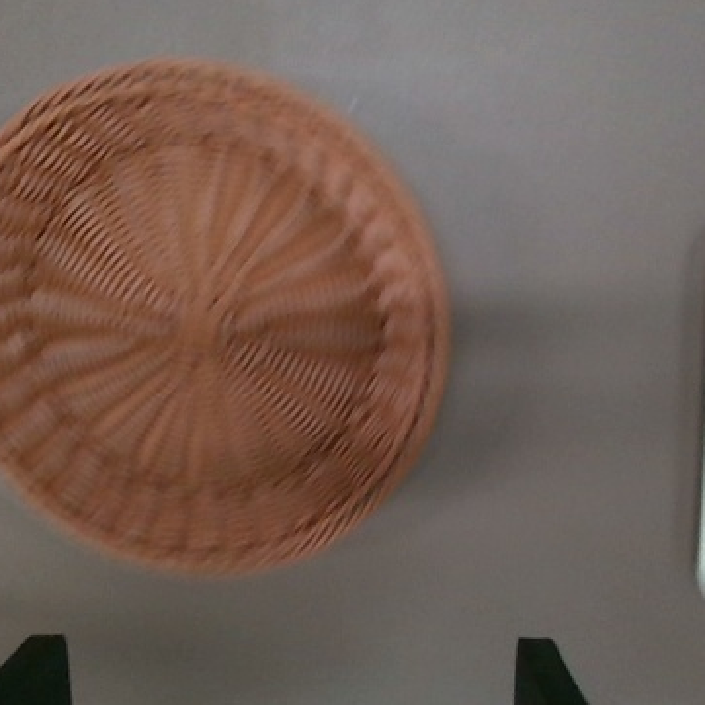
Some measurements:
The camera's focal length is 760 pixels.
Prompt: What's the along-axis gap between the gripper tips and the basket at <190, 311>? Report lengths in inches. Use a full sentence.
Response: The basket at <190, 311> lies ahead of the gripper tips, along the gripper axis, by 12.4 in.

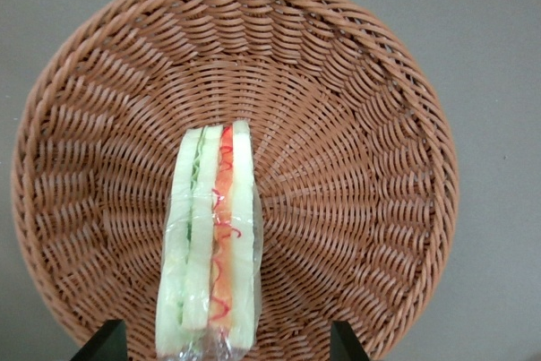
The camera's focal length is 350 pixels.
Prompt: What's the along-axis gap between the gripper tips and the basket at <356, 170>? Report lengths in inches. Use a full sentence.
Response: The basket at <356, 170> lies ahead of the gripper tips, along the gripper axis, by 4.3 in.

